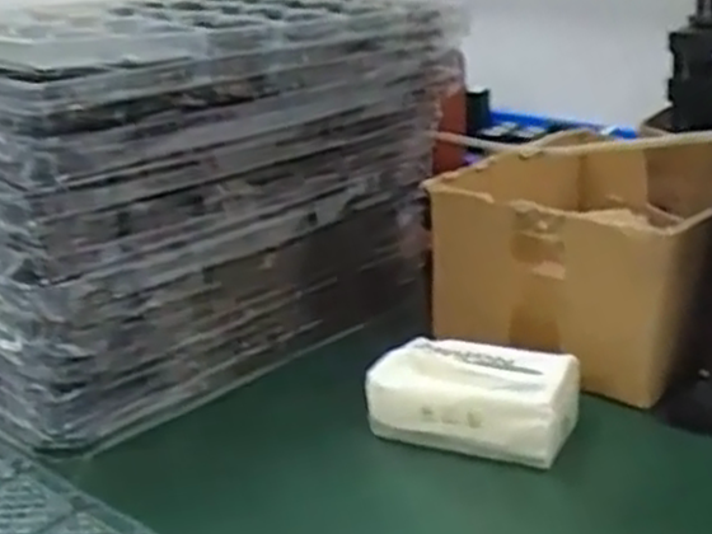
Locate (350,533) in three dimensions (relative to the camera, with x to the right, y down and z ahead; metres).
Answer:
(-0.004, 0.193, 0.672)

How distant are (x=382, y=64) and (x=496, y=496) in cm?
39.5

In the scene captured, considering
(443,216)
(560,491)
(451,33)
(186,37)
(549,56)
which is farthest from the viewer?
(549,56)

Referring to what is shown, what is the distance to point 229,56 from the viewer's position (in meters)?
0.718

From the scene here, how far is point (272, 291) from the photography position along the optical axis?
0.814 meters

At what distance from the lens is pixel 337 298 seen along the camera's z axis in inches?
34.36

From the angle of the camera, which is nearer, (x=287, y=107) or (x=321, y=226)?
(x=287, y=107)

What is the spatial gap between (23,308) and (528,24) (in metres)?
0.855

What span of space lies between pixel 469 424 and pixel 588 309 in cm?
14.1

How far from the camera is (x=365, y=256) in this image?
2.946 ft

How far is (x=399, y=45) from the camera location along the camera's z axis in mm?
868

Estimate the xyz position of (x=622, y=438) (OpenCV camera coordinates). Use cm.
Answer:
(19.8, 12.7, 68.9)

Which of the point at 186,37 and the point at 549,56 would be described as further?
the point at 549,56

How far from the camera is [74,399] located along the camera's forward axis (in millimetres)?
691

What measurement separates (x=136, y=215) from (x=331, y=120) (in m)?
0.204

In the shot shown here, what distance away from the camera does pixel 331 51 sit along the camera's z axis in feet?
2.552

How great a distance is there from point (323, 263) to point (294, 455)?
205 mm

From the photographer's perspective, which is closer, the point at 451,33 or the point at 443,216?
the point at 443,216

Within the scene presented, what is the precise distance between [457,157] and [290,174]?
8.97 inches

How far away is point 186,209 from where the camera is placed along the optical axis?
28.30 inches

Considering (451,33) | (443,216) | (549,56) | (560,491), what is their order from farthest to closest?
(549,56), (451,33), (443,216), (560,491)

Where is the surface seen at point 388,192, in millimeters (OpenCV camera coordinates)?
(32, -72, 911)

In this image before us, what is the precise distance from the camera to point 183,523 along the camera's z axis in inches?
26.74
